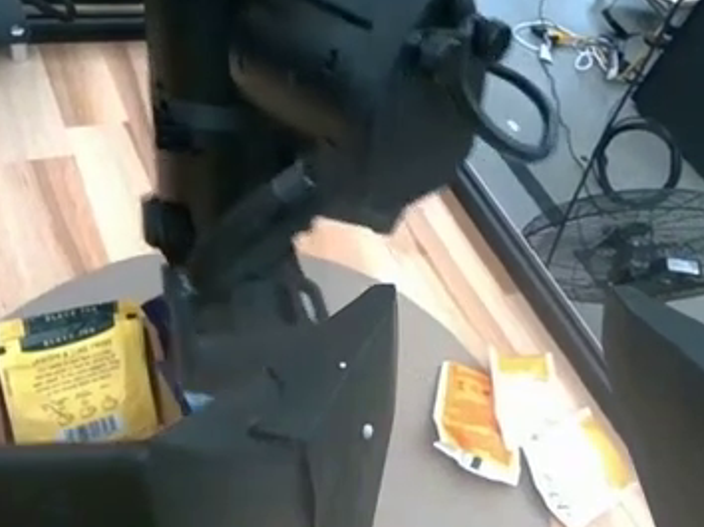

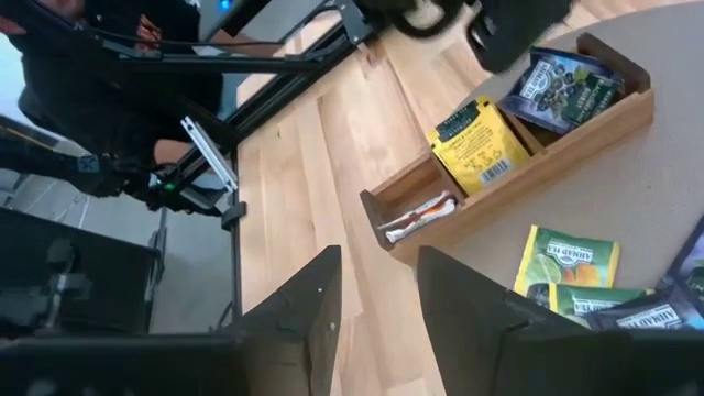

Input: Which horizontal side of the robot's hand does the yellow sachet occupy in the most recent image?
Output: right
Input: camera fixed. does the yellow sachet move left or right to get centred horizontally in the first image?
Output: right
